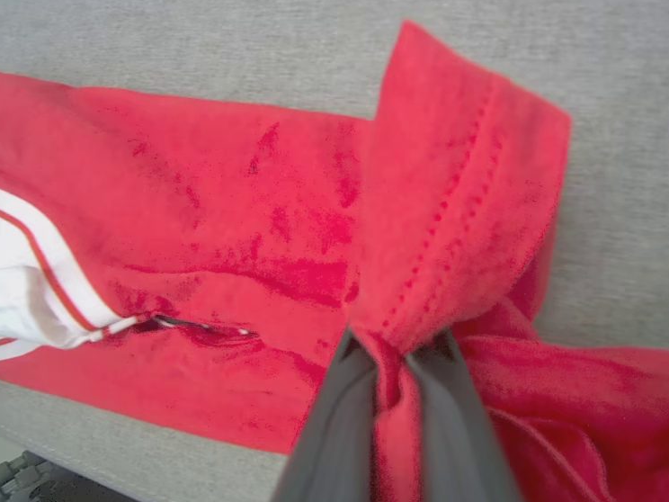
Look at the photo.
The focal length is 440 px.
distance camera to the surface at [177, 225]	19.6 centimetres.
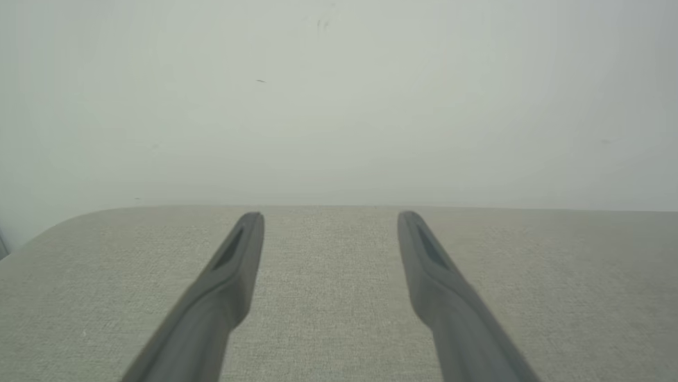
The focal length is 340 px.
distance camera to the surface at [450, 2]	54.7 centimetres.
